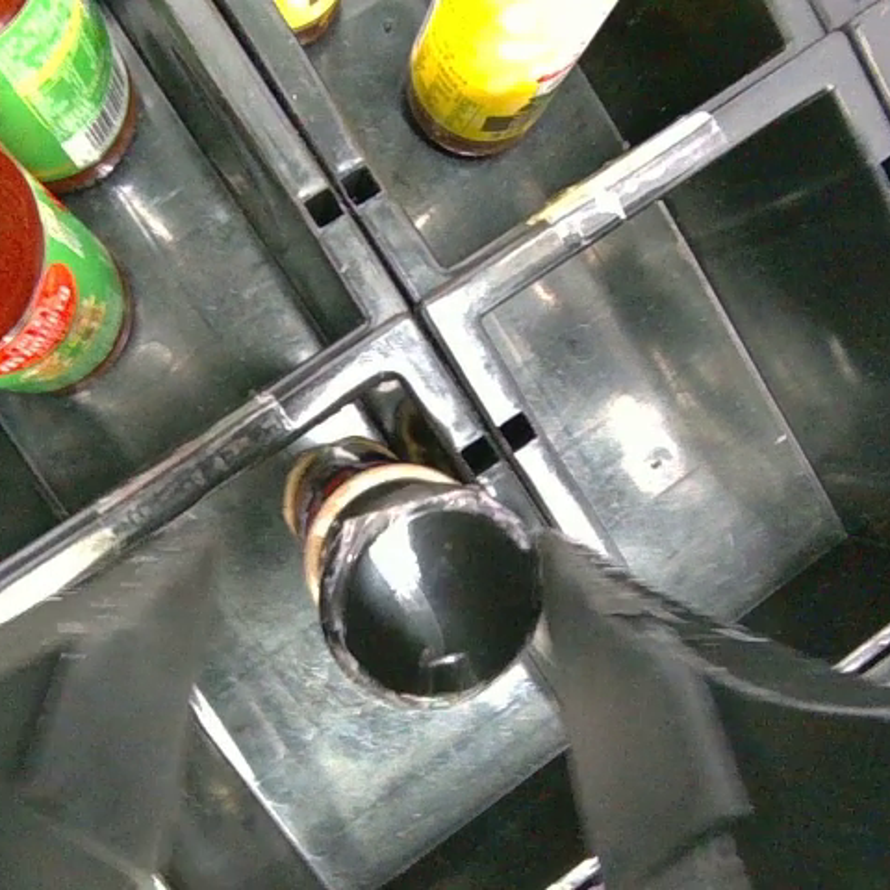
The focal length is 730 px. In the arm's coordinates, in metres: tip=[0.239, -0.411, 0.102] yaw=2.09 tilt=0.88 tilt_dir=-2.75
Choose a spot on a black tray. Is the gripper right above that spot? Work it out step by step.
Black tray: pixel (629, 186)
Where the gripper would land: (380, 545)
Gap right in the image ≈ 0.054 m
Gap up in the image ≈ 0.078 m
Image right, in the arm's axes = (cos(yaw), sin(yaw)) = (cos(2.09), sin(2.09)) = (-0.496, 0.868)
Image up, in the arm's axes = (-sin(yaw), cos(yaw)) = (-0.868, -0.496)
Move = gap right × image right + gap up × image up = 0.054 × (-0.496, 0.868) + 0.078 × (-0.868, -0.496) = (-0.094, 0.008) m
New position = tip + move = (0.239, -0.411) + (-0.094, 0.008) = (0.145, -0.403) m
Distance to move = √((-0.094)² + 0.008²) = 0.094 m
Lined up (within 0.02 m)? 0.094 ≥ 0.02, so no
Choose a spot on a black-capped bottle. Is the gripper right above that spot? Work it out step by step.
Black-capped bottle: pixel (425, 594)
Where the gripper would land: (380, 545)
Gap right in the image ≈ 0.004 m
Gap up in the image ≈ -0.006 m
Image right, in the arm's axes = (cos(yaw), sin(yaw)) = (cos(2.09), sin(2.09)) = (-0.496, 0.868)
Image up, in the arm's axes = (-sin(yaw), cos(yaw)) = (-0.868, -0.496)
Move = gap right × image right + gap up × image up = 0.004 × (-0.496, 0.868) + (-0.006) × (-0.868, -0.496) = (0.003, 0.006) m
New position = tip + move = (0.239, -0.411) + (0.003, 0.006) = (0.242, -0.405) m
Distance to move = √(0.003² + 0.006²) = 0.007 m
Lined up (within 0.02 m)? 0.007 < 0.02, so yes
